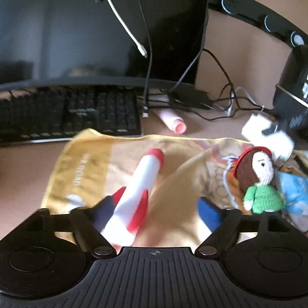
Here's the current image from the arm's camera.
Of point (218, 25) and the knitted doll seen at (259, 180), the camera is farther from point (218, 25).
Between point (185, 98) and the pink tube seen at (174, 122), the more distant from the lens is point (185, 98).
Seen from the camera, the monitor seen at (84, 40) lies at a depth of 0.26 m.
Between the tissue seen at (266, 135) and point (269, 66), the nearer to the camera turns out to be the tissue seen at (266, 135).
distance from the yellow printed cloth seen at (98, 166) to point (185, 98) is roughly 0.30 m
